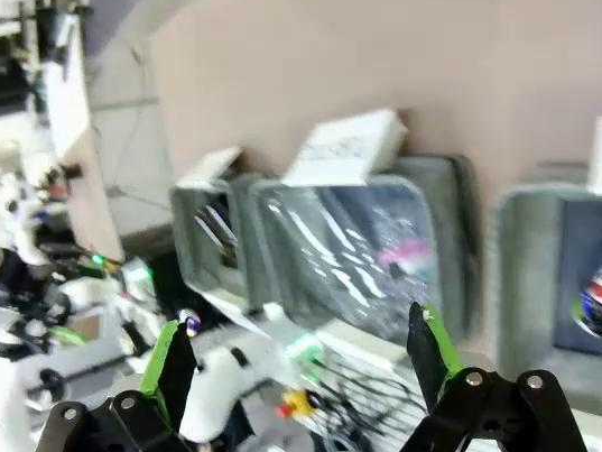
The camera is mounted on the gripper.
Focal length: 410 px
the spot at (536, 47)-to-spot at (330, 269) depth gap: 303 mm.
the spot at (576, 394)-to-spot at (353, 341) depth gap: 189 mm.
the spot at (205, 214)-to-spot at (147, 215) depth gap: 1696 mm.
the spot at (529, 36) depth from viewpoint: 318 mm.
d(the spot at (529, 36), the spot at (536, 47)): 13 mm.
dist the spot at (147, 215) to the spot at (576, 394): 2544 mm.
